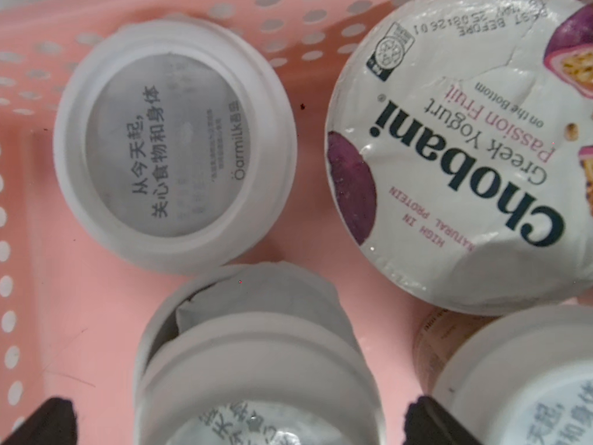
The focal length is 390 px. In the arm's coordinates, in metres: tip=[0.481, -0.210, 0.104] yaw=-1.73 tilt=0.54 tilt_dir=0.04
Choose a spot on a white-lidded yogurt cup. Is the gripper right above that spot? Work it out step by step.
White-lidded yogurt cup: pixel (256, 430)
Going straight down, the gripper lands at: (241, 411)
Offset right in the picture ≈ 0.003 m
Offset up in the picture ≈ -0.008 m
Picture right, in the arm's axes = (cos(yaw), sin(yaw)) = (cos(-1.73), sin(-1.73)) = (-0.159, -0.987)
Picture up, in the arm's axes = (-sin(yaw), cos(yaw)) = (0.987, -0.159)
Move = offset right × picture right + offset up × picture up = 0.003 × (-0.159, -0.987) + (-0.008) × (0.987, -0.159) = (-0.008, -0.002) m
Goal = tip + move = (0.481, -0.210) + (-0.008, -0.002) = (0.473, -0.212) m
Distance to move = √((-0.008)² + (-0.002)²) = 0.008 m
Lined up (within 0.02 m)? 0.008 < 0.02, so yes
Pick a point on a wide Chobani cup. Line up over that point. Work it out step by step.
Wide Chobani cup: pixel (492, 144)
Going straight down, the gripper lands at: (241, 411)
Offset right in the picture ≈ 0.074 m
Offset up in the picture ≈ 0.064 m
Picture right, in the arm's axes = (cos(yaw), sin(yaw)) = (cos(-1.73), sin(-1.73)) = (-0.159, -0.987)
Picture up, in the arm's axes = (-sin(yaw), cos(yaw)) = (0.987, -0.159)
Move = offset right × picture right + offset up × picture up = 0.074 × (-0.159, -0.987) + 0.064 × (0.987, -0.159) = (0.051, -0.083) m
Goal = tip + move = (0.481, -0.210) + (0.051, -0.083) = (0.532, -0.293) m
Distance to move = √(0.051² + (-0.083)²) = 0.097 m
Lined up to begin with (within 0.02 m)? 0.097 ≥ 0.02, so no
